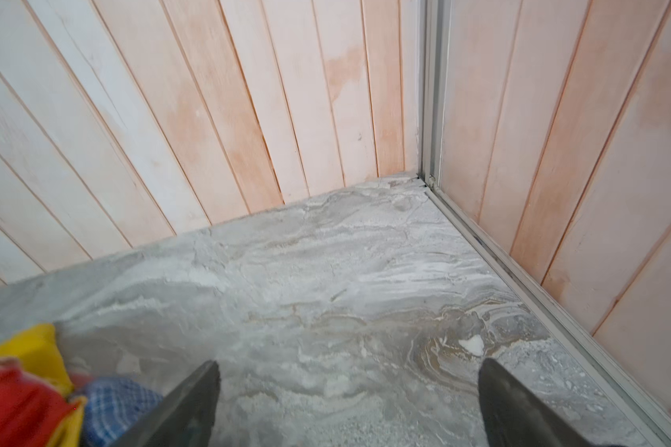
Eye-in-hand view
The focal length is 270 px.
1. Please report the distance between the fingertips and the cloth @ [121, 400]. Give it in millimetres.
165 mm
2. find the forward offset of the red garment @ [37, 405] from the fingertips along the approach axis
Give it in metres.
0.035 m
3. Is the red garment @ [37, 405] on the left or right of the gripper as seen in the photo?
left
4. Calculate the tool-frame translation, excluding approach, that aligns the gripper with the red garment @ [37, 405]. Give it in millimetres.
left by 181 mm, then down by 72 mm
